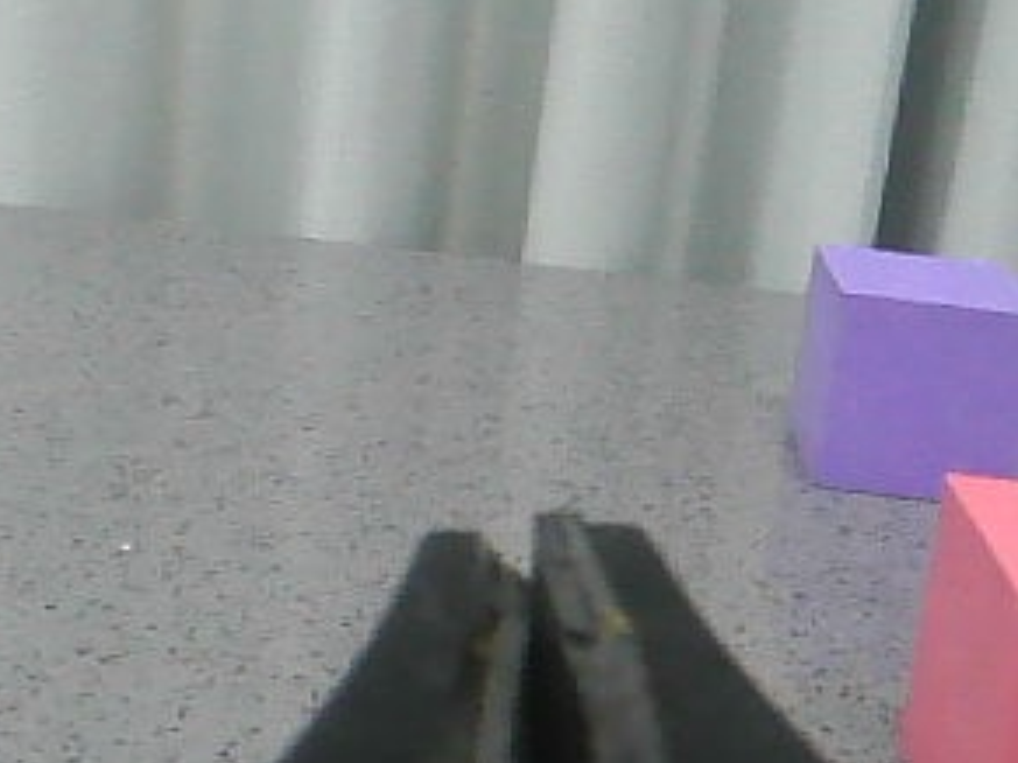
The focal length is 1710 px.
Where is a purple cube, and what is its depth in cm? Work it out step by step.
Position in the image: (921, 379)
Endpoints: (906, 496), (936, 256)
Span in pixels = √((936 - 906)² + (496 - 256)²) = 242 px
Actual span ≈ 7.5 cm
Depth = focal length × actual span / span in pixels = 1710 × 7.5 / 242 = 53.0 cm
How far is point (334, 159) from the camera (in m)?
0.71
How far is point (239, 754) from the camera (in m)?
0.33
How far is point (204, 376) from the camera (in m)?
0.54
